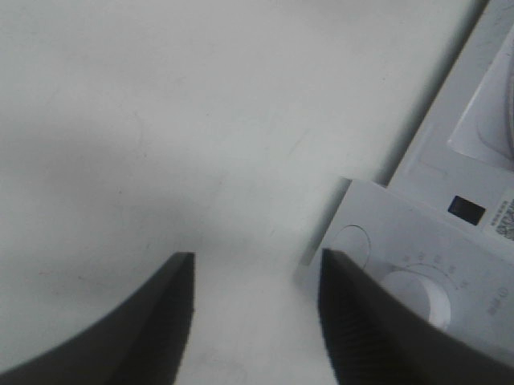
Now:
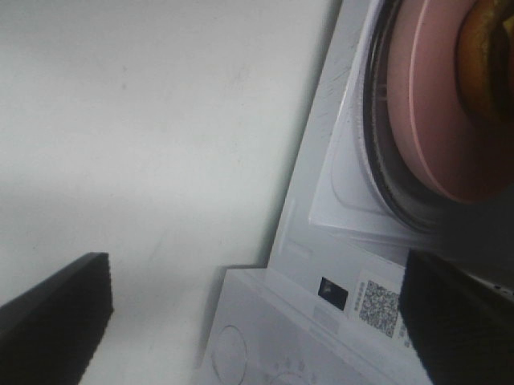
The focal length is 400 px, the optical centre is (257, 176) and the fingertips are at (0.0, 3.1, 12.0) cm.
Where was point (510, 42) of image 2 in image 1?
out of view
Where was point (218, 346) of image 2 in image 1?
[334, 243]
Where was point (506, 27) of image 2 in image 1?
out of view
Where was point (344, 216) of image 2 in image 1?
[479, 150]
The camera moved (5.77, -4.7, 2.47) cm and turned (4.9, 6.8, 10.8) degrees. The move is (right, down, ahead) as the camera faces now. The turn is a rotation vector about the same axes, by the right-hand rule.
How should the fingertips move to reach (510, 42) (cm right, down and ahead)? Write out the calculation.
Same point in image 1: out of view, so can't triangulate
Depth by eye ≈ 27.9 cm
Right of the camera ≈ 17.5 cm
Down from the camera ≈ -9.3 cm
From the fingertips = (right, down, depth) - fingertips = (17.5, -9.3, 27.9) - (0.0, 3.1, 12.0) = (17.5, -12.4, 15.9) cm
Between the fingers? no
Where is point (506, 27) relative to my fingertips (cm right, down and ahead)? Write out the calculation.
Same point in image 1: out of view, so can't triangulate
Depth by eye ≈ 27.5 cm
Right of the camera ≈ 16.9 cm
Down from the camera ≈ -10.2 cm
From the fingertips = (right, down, depth) - fingertips = (16.9, -10.2, 27.5) - (0.0, 3.1, 12.0) = (16.9, -13.3, 15.5) cm
Between the fingers? no
